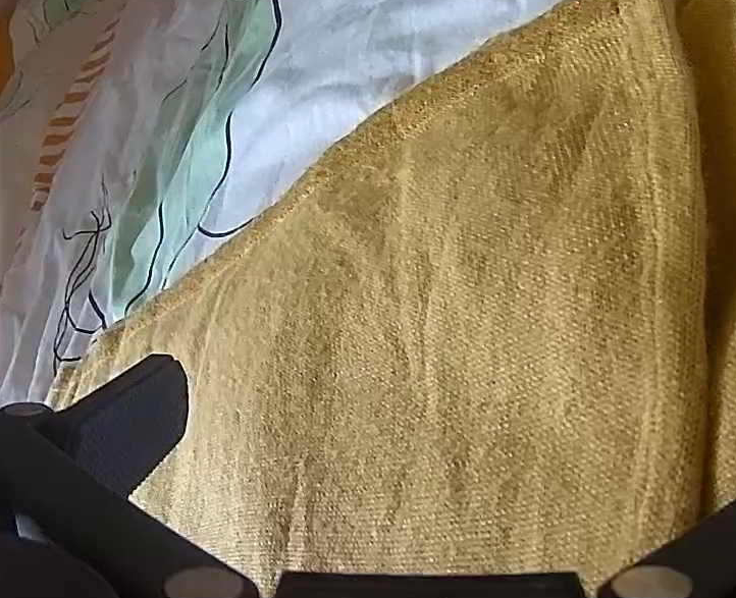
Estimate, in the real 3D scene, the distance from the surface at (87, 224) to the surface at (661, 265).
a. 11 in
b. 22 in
b.
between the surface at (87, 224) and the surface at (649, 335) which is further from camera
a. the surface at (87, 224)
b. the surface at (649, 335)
a.
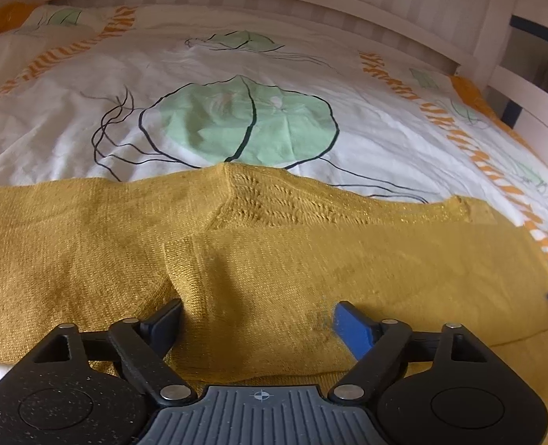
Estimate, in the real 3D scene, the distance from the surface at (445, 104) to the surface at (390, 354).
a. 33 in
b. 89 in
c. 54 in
a.
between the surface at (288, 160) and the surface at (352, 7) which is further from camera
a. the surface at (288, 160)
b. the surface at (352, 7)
b.
